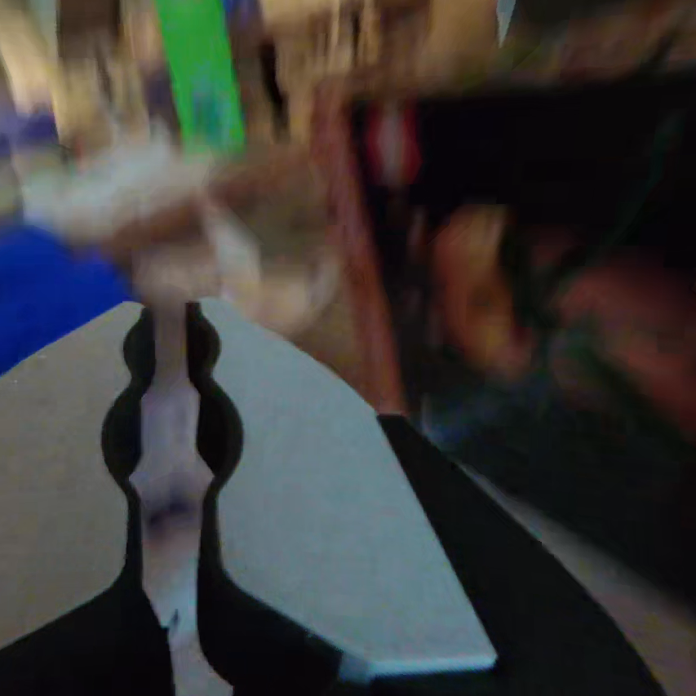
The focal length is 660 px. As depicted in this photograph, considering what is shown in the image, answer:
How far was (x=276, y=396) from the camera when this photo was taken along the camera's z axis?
98mm

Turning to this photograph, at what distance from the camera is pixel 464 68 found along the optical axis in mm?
229

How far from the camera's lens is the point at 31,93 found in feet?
12.616

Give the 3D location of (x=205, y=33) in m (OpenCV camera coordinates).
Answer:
(-0.194, -0.416, 0.854)

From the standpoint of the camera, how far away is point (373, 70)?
26.2 cm

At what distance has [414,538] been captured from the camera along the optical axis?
8.0 cm

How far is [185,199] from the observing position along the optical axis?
0.752 m

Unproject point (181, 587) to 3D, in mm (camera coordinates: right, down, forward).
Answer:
(-78, 111, 291)

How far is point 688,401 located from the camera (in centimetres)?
22.0

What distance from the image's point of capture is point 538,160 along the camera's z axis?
0.216 meters

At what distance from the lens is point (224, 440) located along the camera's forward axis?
9.2 cm
